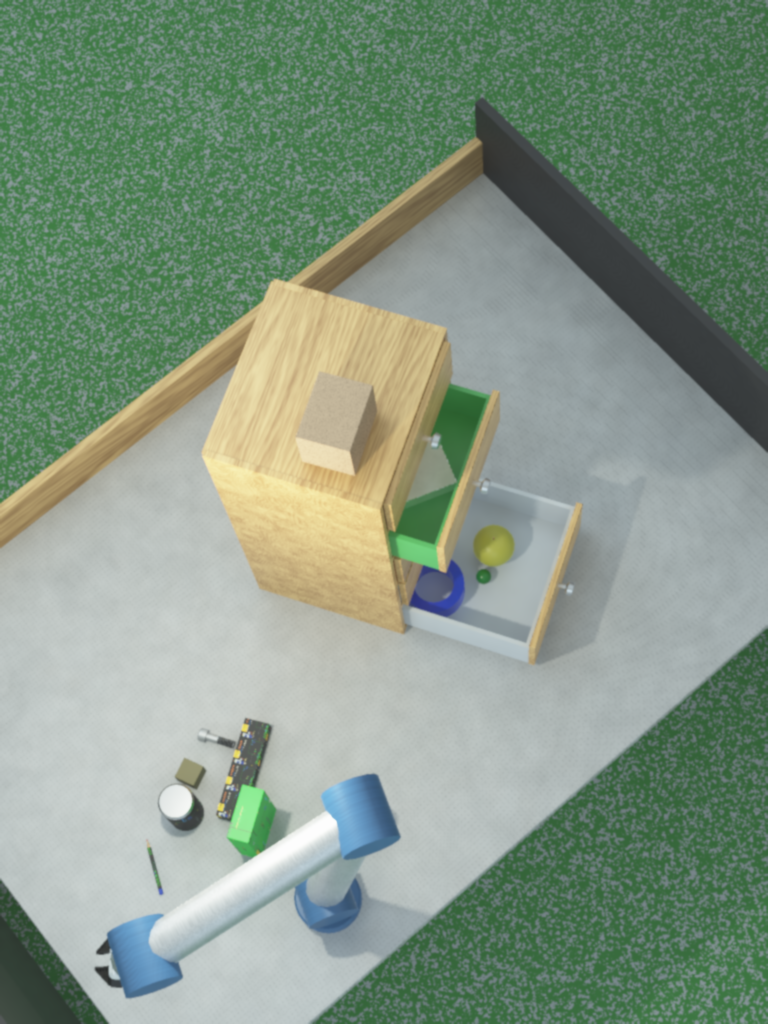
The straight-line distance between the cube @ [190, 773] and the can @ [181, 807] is 0.11 m.
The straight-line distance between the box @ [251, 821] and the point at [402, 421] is 0.80 m.
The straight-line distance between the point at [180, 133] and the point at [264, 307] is 1.86 m.
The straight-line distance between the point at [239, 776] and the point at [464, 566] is 0.59 m.
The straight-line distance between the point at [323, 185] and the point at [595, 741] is 1.83 m.
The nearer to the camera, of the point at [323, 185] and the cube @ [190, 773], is the cube @ [190, 773].
